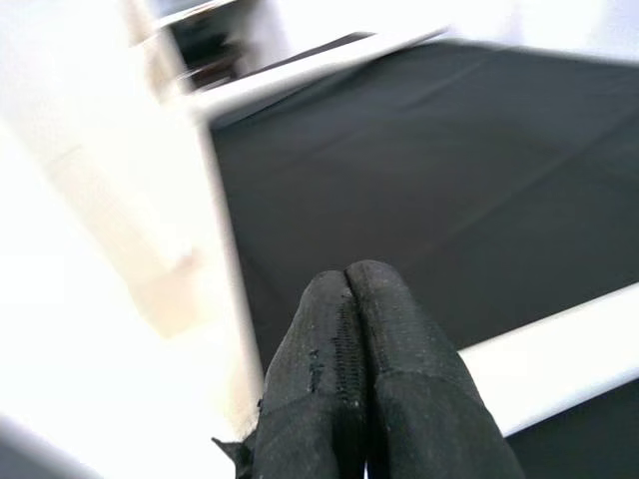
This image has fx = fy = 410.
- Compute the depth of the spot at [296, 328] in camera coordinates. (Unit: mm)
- The spot at [296, 328] sits about 73 mm away.
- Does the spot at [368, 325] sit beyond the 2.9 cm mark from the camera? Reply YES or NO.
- YES
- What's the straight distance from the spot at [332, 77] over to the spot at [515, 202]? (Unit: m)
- About 0.470 m.
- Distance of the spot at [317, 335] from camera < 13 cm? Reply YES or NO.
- YES
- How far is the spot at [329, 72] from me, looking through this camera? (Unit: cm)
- Around 71.2 cm.
